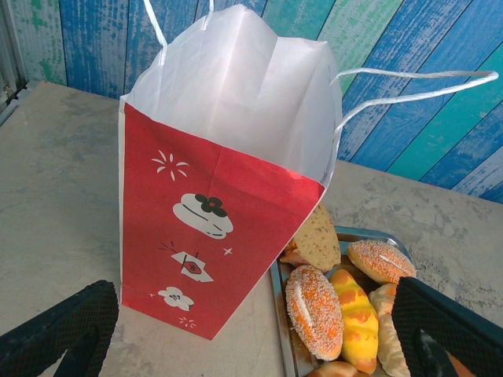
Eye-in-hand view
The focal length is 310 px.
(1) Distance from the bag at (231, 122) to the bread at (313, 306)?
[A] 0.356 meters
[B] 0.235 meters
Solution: [B]
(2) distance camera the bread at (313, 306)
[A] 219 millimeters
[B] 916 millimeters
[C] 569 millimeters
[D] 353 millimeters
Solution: [D]
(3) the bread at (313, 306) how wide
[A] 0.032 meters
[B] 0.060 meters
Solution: [B]
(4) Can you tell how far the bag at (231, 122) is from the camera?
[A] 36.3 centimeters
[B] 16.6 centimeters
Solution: [A]
